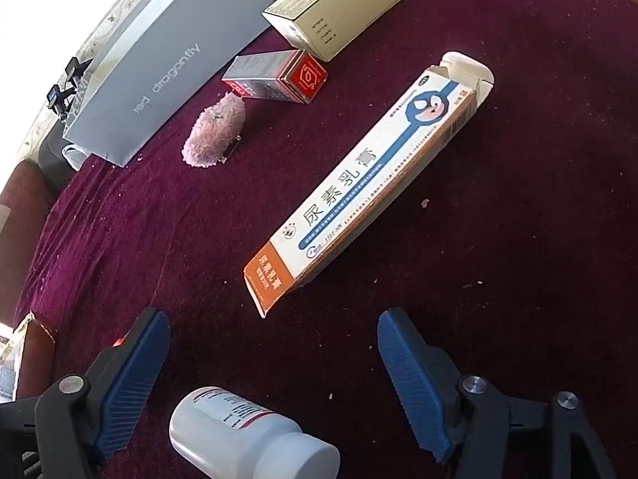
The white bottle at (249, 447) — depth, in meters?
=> 0.094 meters
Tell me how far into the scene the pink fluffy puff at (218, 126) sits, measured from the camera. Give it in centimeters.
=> 22.7 centimeters
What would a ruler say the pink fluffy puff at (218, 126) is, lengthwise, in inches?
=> 2.2 inches
